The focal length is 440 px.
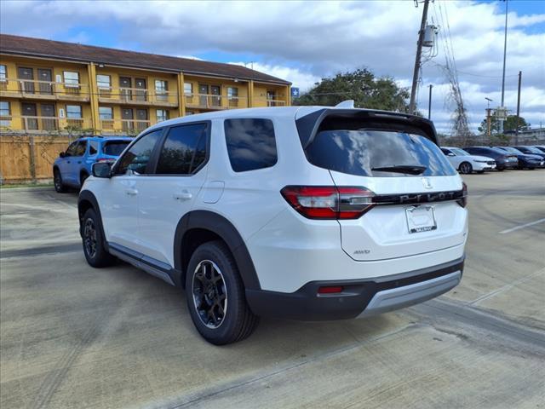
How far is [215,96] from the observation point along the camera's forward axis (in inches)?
1462

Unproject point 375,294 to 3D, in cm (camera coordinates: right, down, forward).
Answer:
(65, 57, 279)

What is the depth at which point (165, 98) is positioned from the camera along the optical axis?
35.3 m

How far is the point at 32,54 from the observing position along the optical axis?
28250 millimetres

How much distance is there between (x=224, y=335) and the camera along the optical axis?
3.28 m

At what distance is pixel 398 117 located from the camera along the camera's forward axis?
3.26 metres

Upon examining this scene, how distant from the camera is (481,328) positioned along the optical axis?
12.3 ft

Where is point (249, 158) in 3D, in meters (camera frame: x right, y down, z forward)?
(-0.16, -0.33, 3.13)

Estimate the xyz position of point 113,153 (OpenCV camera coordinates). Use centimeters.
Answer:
(-435, -139, 1200)

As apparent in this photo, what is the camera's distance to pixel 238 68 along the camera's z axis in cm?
4053

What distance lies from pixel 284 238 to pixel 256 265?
32cm

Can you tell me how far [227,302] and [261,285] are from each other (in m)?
0.41

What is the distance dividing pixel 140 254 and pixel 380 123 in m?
2.71

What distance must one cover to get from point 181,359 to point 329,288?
1.33m

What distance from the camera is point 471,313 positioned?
13.4 ft

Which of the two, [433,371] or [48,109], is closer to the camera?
[433,371]

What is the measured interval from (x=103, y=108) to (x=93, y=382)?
33.0m

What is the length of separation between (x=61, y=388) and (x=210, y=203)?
5.21ft

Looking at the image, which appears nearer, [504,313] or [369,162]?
[369,162]

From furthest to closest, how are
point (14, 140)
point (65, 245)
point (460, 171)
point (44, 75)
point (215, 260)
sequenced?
1. point (44, 75)
2. point (460, 171)
3. point (14, 140)
4. point (65, 245)
5. point (215, 260)

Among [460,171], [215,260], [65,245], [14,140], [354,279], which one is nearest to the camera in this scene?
[354,279]

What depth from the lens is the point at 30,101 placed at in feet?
99.5

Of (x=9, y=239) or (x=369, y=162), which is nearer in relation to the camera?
(x=369, y=162)
